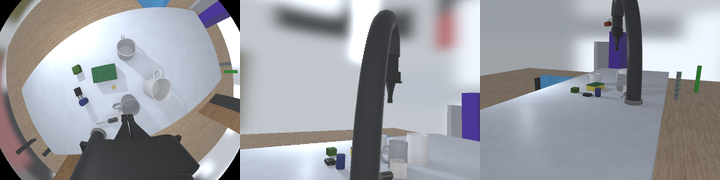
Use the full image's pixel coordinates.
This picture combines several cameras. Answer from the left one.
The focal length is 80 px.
Measured only along the gripper's pointing direction, how far away from the fingertips is the charger at [78, 92], in metres? A rough figure will do. 0.23
how far should the hand go to the side and up or down to be in front of the charger at [78, 92]
In metres, please. A rough figure will do. left 0.22, then up 0.01
What is the two-direction offset between the gripper axis and the coin at [113, 87], in metres? A rough figure will do. left 0.04, then up 0.03
I need to point straight at the screwdriver at [110, 121]. How much left/right, how much up/down, in metres? A rough figure will do. left 0.06, then down 0.13
Report the distance the mug at [128, 105] lies ahead of the fingertips along the gripper's heading. In metres, please. A rough figure will do. 0.24
how much up/down does the arm need to go, in the gripper's frame, to face the sponge at [104, 73] straight on
In metres, please. A rough figure will do. up 0.10
How much further along its pointing direction must the tool tip go to reach the level of the cylinder at [83, 101], in metres? A rough figure will do. 0.19
Side offset from my fingertips to the cylinder at [83, 101], in metres? A rough figure will do. left 0.18
